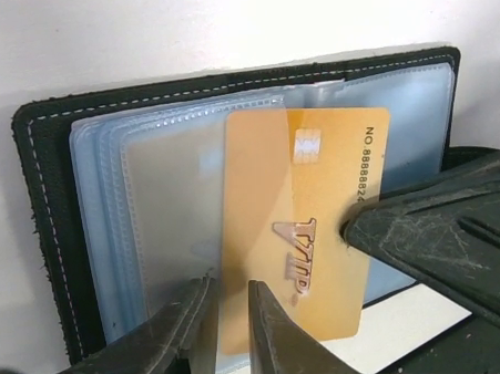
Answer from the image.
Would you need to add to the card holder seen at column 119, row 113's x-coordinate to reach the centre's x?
yes
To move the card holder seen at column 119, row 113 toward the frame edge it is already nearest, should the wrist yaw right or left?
right
